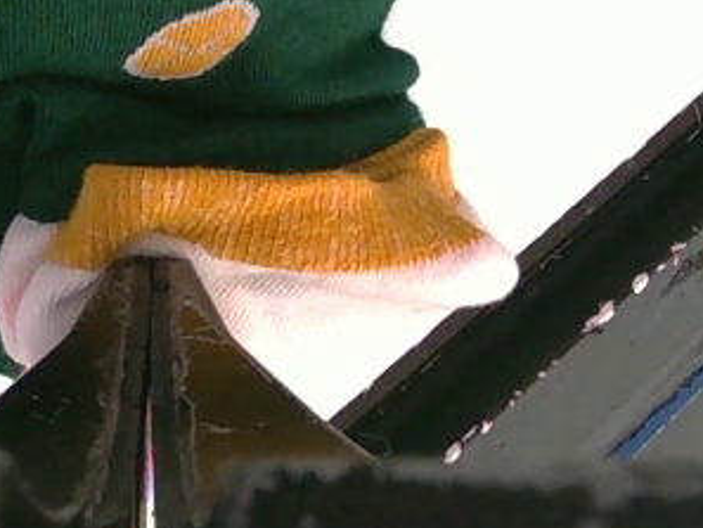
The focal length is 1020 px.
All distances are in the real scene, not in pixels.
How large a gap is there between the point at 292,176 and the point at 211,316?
33 millimetres

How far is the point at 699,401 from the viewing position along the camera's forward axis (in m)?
0.331

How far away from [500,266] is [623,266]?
127 millimetres

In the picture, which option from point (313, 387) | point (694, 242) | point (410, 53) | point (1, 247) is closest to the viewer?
point (1, 247)

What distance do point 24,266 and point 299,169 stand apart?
4.3 centimetres

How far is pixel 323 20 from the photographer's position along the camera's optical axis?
145mm

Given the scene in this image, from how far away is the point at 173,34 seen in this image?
12.8 cm

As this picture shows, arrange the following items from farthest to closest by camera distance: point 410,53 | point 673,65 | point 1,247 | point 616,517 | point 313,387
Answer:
1. point 673,65
2. point 313,387
3. point 410,53
4. point 1,247
5. point 616,517

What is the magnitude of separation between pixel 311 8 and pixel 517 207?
0.324 feet

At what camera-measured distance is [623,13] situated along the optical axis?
0.723 feet

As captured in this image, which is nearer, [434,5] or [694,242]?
[434,5]

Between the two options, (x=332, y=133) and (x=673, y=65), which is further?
(x=673, y=65)

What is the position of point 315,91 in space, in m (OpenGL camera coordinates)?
(-0.006, 0.026, -0.152)

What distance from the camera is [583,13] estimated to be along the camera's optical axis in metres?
0.211

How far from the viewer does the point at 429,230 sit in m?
0.149

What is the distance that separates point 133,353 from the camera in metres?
0.103

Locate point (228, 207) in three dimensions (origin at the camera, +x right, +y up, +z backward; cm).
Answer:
(-1.7, 0.8, -13.5)

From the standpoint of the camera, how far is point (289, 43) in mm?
143

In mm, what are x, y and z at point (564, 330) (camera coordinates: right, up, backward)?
(51, -15, -268)

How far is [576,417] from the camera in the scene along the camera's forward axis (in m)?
0.288

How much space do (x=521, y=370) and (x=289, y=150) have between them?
132 millimetres

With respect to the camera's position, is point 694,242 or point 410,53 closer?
point 410,53

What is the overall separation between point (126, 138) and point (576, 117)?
12.1 centimetres
